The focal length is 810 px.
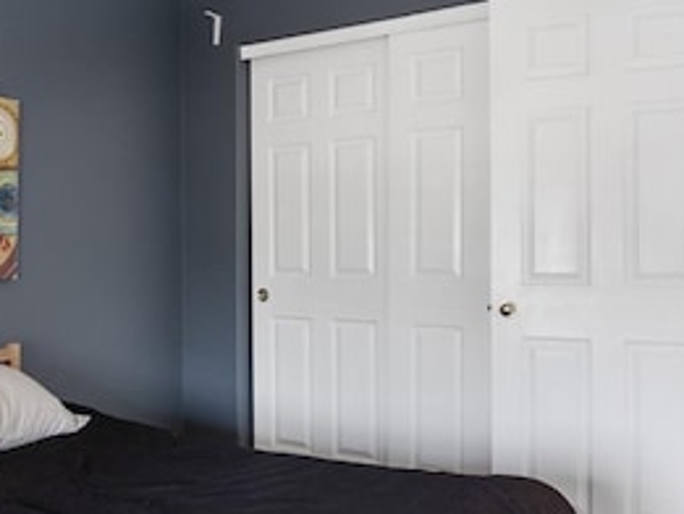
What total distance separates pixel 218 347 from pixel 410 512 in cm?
222

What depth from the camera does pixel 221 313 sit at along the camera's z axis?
3.93 meters

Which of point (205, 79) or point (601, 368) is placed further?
point (205, 79)

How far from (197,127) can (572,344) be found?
205 cm

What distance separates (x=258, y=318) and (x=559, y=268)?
1.47 meters

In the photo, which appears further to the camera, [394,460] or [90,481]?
[394,460]

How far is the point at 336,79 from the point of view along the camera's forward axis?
366cm

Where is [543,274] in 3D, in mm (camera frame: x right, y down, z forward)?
(718, 63, 3048)

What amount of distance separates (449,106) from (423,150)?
209 mm

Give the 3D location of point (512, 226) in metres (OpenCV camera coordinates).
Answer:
(0.61, -0.11, 3.08)

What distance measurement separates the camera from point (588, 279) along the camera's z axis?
9.79ft

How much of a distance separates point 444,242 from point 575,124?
710 millimetres

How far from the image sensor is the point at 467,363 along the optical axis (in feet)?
11.1

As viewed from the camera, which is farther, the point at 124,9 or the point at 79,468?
the point at 124,9

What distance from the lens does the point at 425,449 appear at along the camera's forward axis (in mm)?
3445

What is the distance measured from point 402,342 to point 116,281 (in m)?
1.30

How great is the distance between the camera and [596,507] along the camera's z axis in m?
3.01

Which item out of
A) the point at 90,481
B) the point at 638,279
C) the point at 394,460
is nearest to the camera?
the point at 90,481

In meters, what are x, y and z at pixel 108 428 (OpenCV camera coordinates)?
(-0.77, 0.57, 2.60)

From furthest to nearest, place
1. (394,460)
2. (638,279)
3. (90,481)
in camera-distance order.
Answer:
(394,460), (638,279), (90,481)

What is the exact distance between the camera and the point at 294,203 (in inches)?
148

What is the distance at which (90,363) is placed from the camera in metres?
3.45

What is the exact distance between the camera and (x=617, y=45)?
9.62ft
